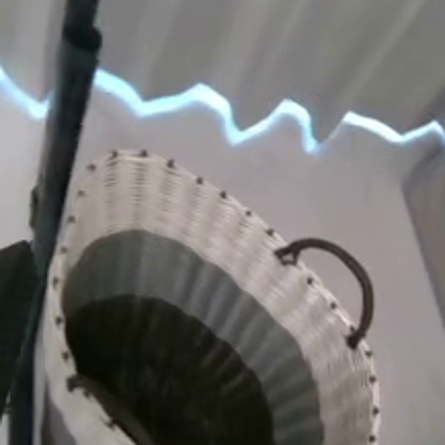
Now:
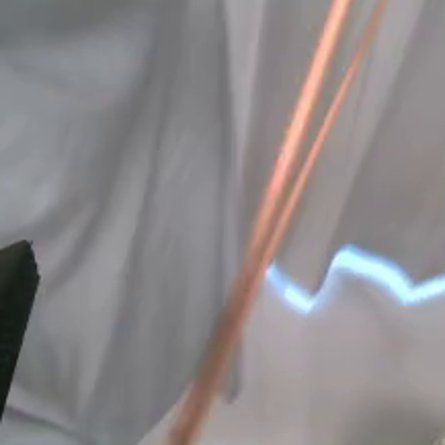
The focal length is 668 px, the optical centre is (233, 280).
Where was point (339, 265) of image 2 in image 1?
hidden
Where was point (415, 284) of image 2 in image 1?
[148, 99]
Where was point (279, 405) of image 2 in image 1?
[4, 200]
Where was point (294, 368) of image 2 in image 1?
[21, 167]
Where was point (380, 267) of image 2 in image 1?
[115, 81]
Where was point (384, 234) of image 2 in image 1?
[112, 41]
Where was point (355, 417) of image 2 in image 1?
hidden
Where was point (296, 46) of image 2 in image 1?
out of view
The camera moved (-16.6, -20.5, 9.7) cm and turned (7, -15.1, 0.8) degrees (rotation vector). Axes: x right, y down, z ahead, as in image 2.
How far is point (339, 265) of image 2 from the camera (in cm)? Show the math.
In image 1: hidden, so can't triangulate
Depth by eye ≈ 130.0 cm
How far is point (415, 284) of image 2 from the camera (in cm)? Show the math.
In image 1: (148, 99)
Lens distortion: small
With the camera's turn undone = (148, 99) rotated by (-7, 15.1, -0.8) degrees = (323, 184)
Parallax in y = 184 − 284 = -100 px
Pixels from centre = 184 − 280 = -96 px
Depth = (focal length × move down − pixels from centre × move ahead) / parallax = (668 × (-20.5) − (-96) × 9.7) / (-100) = (-13694 − (-931.2)) / (-100) = -12762.8 / (-100) = 127.6 cm
